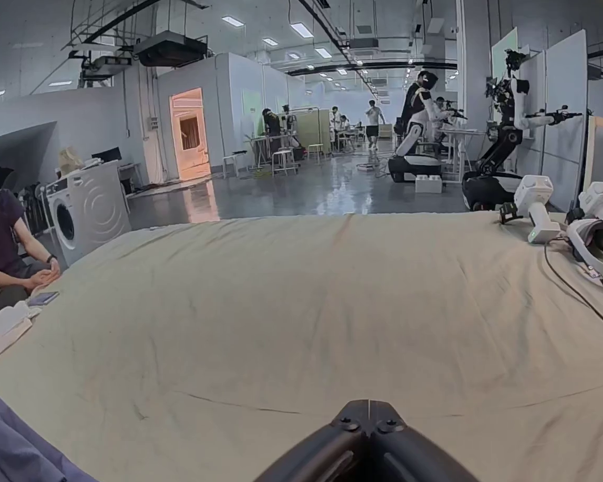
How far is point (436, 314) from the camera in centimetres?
42.7

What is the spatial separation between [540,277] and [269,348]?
0.53 m

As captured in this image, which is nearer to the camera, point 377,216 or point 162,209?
point 377,216

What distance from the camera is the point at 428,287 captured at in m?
0.50

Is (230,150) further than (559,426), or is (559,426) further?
(230,150)

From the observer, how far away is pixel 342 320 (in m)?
0.45

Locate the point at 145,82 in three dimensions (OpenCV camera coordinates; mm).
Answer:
(-4022, -3874, 6253)

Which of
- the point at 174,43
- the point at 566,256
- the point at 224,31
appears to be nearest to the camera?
the point at 566,256

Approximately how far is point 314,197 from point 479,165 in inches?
78.02

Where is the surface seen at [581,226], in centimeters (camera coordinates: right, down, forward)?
(66.5, -5.8, 49.9)

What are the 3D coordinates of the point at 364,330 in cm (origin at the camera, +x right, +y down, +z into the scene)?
(9.0, 13.3, 42.2)

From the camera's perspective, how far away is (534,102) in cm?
242.9

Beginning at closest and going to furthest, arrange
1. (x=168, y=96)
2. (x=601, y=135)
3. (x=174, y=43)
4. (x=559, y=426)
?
(x=559, y=426)
(x=601, y=135)
(x=174, y=43)
(x=168, y=96)

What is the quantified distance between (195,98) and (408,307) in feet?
25.80

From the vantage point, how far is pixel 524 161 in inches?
116.91

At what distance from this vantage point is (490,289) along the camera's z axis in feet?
1.51

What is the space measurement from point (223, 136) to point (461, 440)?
7331mm

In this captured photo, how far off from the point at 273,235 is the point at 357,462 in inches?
32.87

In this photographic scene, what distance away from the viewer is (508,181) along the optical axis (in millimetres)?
2073

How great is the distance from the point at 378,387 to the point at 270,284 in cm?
33.8

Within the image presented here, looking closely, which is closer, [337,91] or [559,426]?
[559,426]

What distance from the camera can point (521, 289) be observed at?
0.44m

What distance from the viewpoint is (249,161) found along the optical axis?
6.65 metres
